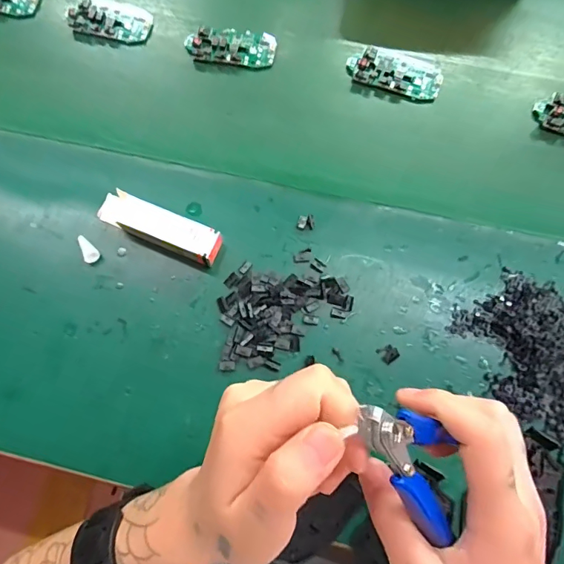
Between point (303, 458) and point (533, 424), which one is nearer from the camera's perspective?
point (303, 458)

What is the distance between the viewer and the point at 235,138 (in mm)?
460

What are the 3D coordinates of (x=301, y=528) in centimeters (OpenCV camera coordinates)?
(1.5, 20.3, 36.1)

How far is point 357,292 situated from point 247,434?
0.246 m

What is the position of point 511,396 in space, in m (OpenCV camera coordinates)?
(0.194, 0.098, 0.388)

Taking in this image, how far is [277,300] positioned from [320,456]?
0.233 meters

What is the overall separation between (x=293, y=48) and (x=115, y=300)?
1.086 ft

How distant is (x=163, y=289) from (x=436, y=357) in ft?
0.835

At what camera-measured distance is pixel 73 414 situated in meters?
0.362

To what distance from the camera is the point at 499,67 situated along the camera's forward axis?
482mm

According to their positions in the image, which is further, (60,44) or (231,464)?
(60,44)

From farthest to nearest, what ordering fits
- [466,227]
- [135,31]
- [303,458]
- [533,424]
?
[135,31] > [466,227] > [533,424] > [303,458]

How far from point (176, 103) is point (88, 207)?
154mm

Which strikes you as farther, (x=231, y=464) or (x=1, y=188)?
(x=1, y=188)

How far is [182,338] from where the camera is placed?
388 millimetres

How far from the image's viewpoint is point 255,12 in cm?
49.0

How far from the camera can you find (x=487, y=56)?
1.619 feet

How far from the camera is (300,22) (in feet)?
1.590

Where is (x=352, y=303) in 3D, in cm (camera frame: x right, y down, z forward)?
(6.3, 1.9, 40.2)

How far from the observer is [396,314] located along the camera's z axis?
1.326ft

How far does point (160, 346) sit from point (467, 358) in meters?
0.274

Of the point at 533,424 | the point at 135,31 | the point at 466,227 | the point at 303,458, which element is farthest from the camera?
the point at 135,31

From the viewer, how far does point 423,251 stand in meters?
0.417
